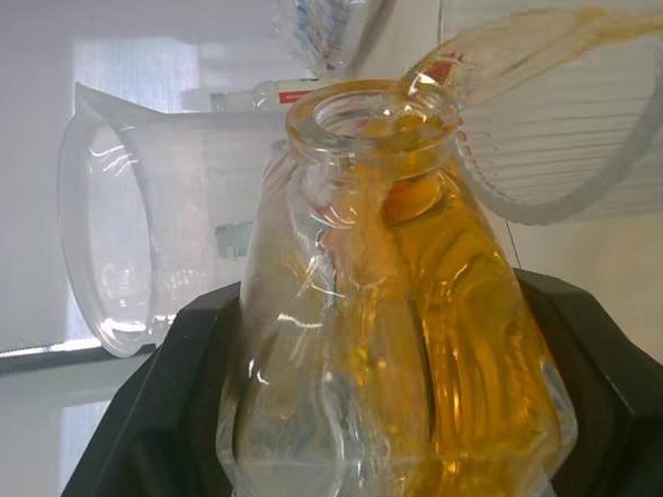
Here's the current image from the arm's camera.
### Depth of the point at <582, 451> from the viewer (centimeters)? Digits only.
6.5

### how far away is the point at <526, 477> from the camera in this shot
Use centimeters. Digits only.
6.4

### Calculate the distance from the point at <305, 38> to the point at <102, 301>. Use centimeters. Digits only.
40.1

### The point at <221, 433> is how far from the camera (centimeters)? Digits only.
6.4

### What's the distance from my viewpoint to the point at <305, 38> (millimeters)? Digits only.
531

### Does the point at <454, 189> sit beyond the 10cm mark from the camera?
No.

